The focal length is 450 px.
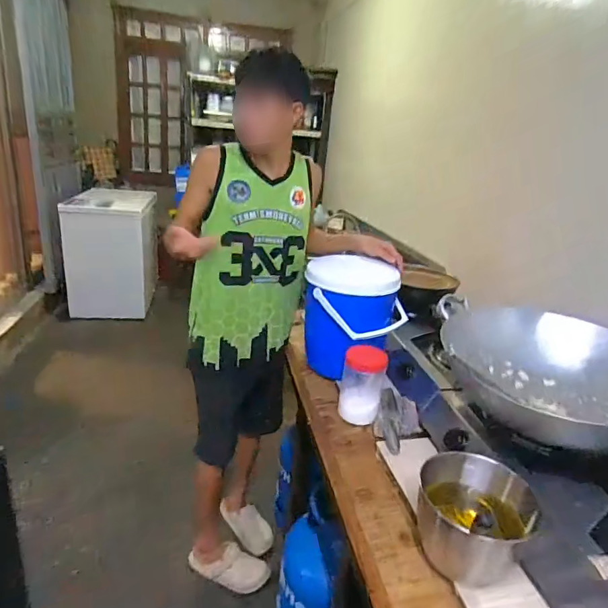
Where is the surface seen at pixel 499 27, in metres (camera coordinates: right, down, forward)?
(0.824, -1.167, 1.887)

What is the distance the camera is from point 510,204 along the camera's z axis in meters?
2.011

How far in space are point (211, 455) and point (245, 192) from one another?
0.779 m

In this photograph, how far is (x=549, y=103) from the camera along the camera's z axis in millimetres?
1705

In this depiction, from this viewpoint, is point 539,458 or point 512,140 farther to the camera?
point 512,140

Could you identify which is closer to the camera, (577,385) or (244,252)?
(577,385)

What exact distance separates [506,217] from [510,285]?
31.0 cm

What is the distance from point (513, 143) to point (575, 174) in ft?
1.431

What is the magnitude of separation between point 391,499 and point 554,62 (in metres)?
1.665

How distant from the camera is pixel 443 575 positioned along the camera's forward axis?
29.17 inches

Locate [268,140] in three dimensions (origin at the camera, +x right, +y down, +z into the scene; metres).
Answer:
(-0.094, -0.427, 1.167)

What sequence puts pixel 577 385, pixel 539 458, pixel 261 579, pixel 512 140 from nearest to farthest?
pixel 539 458 → pixel 577 385 → pixel 261 579 → pixel 512 140

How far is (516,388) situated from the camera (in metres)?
1.093

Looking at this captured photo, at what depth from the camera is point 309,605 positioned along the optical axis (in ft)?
3.909

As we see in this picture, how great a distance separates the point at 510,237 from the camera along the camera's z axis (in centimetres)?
201.2

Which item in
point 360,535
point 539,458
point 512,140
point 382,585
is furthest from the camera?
point 512,140

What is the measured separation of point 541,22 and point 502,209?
73.4 cm

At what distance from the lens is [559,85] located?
64.28 inches

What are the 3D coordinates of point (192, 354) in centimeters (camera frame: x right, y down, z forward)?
(-34.1, 15.3, 136.2)

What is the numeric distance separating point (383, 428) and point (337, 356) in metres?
0.232

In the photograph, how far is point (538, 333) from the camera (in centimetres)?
114.3

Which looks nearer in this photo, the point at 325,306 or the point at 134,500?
the point at 325,306

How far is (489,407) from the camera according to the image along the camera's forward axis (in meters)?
1.001
